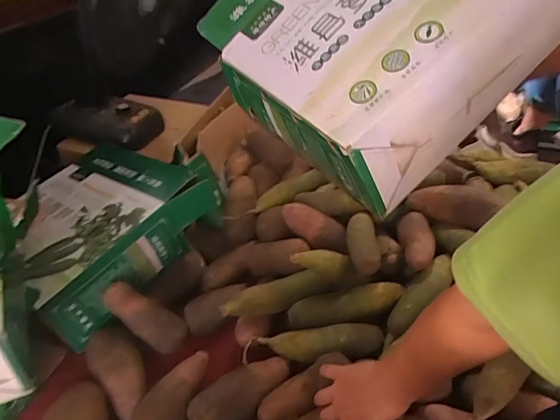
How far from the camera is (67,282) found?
2.329ft

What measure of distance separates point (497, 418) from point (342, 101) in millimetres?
502

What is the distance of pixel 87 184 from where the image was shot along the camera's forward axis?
0.933 meters

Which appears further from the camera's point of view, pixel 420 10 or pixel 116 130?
pixel 116 130

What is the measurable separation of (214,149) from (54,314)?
57.0cm

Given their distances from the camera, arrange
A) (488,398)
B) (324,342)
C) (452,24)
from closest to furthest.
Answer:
1. (452,24)
2. (488,398)
3. (324,342)

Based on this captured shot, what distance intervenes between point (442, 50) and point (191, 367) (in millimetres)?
604

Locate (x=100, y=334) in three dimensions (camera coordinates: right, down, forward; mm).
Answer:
(-303, 210, 735)

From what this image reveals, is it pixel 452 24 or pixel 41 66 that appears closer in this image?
pixel 452 24

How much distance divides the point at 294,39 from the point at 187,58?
0.722 meters

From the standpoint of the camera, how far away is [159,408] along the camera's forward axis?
2.124 ft

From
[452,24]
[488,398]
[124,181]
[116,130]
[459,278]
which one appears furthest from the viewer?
[116,130]

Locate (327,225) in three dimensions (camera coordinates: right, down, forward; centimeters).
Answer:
(9.3, 3.1, 86.4)

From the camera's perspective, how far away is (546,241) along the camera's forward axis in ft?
0.888

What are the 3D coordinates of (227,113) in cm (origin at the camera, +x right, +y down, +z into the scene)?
(-12.5, -23.1, 103.9)

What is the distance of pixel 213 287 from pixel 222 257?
6.7 cm

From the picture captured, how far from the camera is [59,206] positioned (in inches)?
35.66

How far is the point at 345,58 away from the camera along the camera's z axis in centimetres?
45.5

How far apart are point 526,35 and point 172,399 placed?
0.665 m

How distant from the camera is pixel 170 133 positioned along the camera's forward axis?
1220 mm

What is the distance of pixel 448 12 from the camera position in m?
0.431

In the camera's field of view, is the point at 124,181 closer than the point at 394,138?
No

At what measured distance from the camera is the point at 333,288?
79.8 centimetres
